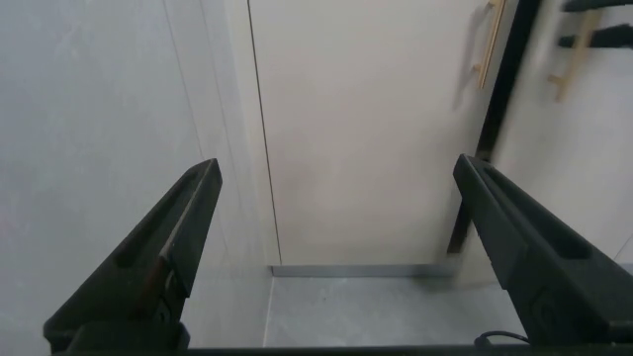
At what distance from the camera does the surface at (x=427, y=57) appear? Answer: 560 millimeters
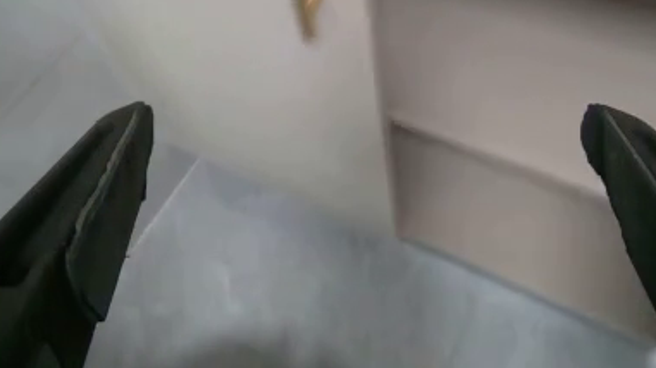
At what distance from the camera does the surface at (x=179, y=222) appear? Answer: 1017 millimeters
